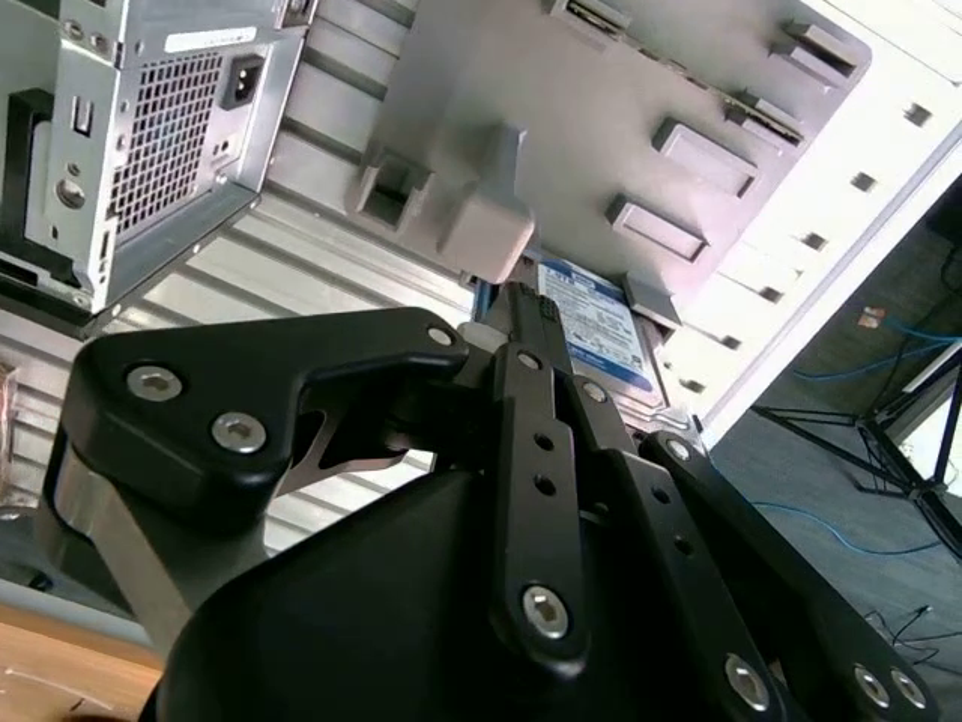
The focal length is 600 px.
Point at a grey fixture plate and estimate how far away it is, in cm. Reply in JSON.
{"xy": [486, 63], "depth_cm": 31.0}
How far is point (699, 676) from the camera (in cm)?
6.5
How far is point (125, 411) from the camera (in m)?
0.069
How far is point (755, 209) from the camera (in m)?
0.337
